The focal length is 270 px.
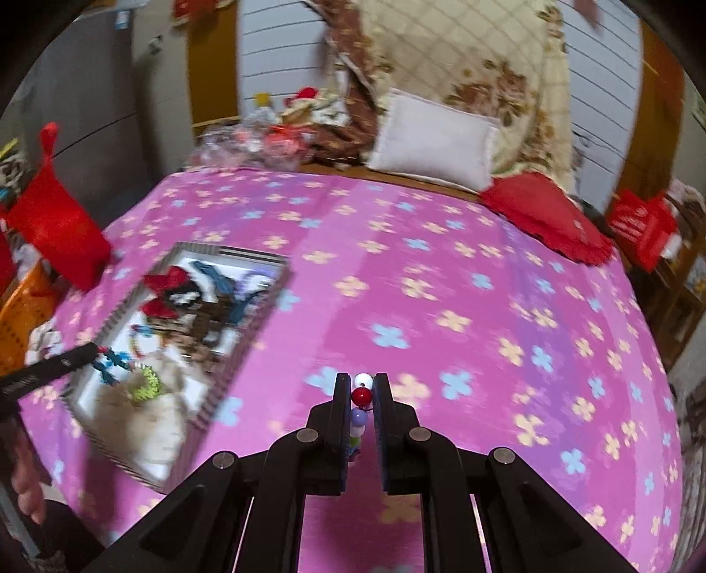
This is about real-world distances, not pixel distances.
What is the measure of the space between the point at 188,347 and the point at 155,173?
5.546 feet

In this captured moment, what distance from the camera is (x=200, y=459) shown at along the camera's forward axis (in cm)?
20.7

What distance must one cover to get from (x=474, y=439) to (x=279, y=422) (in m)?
0.20

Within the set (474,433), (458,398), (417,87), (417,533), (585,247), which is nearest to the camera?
(417,533)

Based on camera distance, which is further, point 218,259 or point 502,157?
point 502,157

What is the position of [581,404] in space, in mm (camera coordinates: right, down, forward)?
(304, 123, 256)

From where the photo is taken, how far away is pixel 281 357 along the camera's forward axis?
296 millimetres

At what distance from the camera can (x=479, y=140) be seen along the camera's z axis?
28.96 inches

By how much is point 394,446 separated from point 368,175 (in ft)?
2.82

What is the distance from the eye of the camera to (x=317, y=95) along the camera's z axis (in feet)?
2.57

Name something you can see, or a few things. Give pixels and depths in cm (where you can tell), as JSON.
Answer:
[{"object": "pink flowered bedspread", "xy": [441, 286], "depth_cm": 38.8}, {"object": "beaded bracelet", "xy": [358, 397]}]

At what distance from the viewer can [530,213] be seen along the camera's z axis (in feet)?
1.80

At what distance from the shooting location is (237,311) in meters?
0.31

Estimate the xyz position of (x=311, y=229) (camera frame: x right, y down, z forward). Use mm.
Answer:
(-80, -153, 477)

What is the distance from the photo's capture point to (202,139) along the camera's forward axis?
660 millimetres

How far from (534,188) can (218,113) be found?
1376 millimetres

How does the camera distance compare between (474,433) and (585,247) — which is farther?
(585,247)

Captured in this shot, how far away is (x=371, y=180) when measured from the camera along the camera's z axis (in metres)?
0.77
